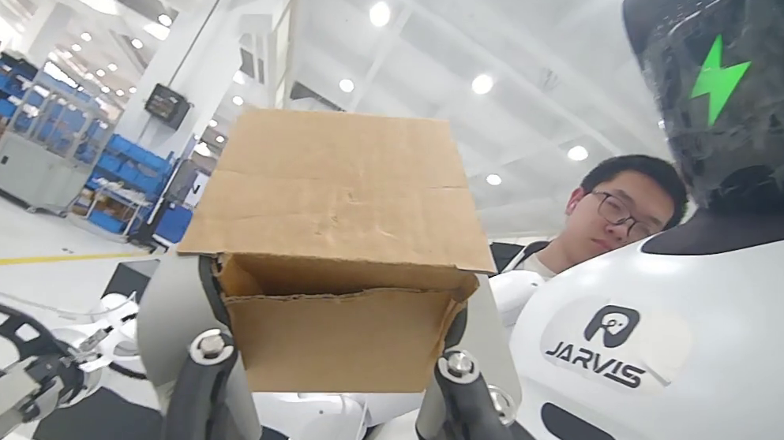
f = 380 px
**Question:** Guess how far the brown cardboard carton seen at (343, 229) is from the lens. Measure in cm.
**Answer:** 10.5 cm

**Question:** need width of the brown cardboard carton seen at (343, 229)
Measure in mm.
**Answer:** 84 mm

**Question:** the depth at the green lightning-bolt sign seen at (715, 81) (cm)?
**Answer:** 25.2 cm

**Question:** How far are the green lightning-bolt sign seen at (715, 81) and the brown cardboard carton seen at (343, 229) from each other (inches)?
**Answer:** 13.3 in

